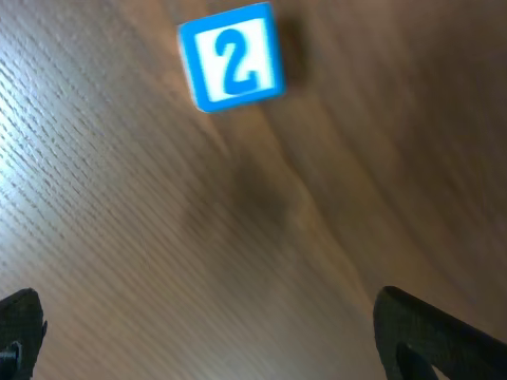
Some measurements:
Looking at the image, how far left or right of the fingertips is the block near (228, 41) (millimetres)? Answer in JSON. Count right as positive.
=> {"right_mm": 8}
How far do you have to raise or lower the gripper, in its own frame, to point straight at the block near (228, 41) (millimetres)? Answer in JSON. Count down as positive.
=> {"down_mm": -68}
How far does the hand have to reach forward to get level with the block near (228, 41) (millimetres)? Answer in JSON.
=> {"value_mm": 47}
